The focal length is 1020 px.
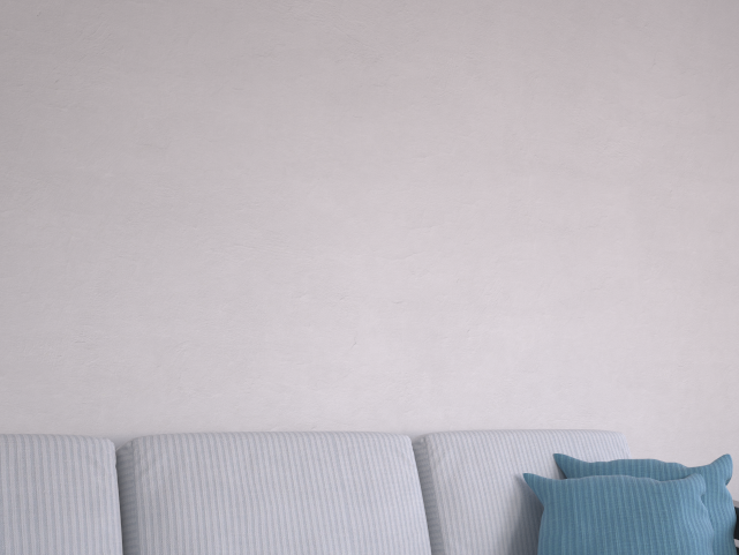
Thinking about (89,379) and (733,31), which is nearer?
(89,379)

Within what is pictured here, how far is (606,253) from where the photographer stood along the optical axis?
2872 millimetres

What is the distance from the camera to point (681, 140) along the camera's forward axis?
304 centimetres

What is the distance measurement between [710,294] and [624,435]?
0.68 metres

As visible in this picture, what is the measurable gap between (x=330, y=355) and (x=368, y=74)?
683mm

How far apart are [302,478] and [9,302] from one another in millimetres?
675

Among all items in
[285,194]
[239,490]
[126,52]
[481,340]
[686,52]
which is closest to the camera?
[239,490]

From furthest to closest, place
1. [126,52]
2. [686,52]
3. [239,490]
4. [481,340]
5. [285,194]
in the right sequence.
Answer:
1. [686,52]
2. [481,340]
3. [285,194]
4. [126,52]
5. [239,490]

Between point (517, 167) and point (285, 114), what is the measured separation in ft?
2.23

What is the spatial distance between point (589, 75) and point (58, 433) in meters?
1.70

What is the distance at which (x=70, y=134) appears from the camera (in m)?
2.14

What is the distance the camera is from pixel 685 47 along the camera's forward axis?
3.05m

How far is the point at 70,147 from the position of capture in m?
2.14

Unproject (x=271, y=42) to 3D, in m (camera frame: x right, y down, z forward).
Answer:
(-0.22, -0.53, 2.37)

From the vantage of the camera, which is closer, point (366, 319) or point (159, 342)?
point (159, 342)

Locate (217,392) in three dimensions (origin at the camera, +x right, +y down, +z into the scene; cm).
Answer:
(-33, 25, 228)

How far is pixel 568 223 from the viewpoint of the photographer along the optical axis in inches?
110

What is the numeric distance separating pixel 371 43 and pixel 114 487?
1.21 meters

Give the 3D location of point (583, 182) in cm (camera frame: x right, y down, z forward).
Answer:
(60, -26, 284)

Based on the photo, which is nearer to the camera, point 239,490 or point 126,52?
point 239,490

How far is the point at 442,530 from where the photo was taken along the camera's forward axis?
225 centimetres

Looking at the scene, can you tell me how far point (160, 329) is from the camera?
222 cm

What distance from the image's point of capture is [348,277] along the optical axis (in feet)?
8.03
